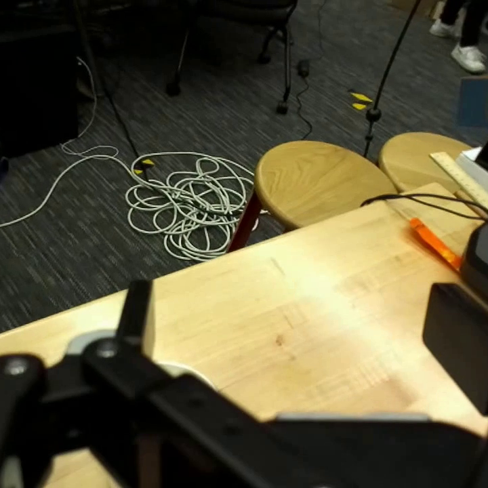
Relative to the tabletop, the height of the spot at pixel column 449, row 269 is 0 millimetres.
